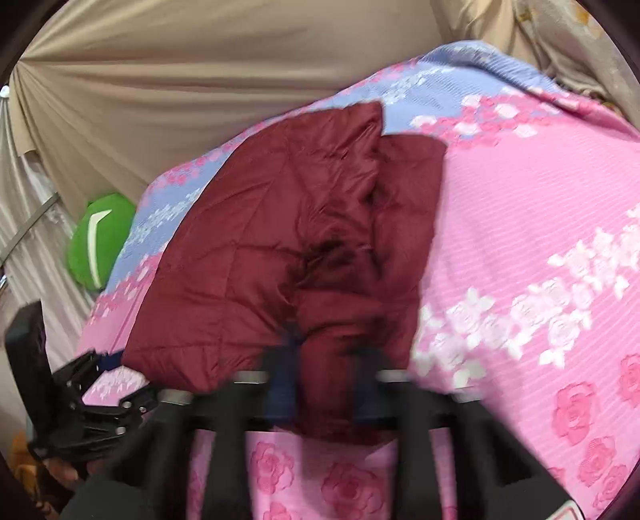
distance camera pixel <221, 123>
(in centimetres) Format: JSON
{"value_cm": 52.8}

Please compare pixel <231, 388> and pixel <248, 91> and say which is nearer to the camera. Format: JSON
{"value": "pixel <231, 388>"}

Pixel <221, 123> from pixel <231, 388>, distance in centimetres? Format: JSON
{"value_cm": 66.4}

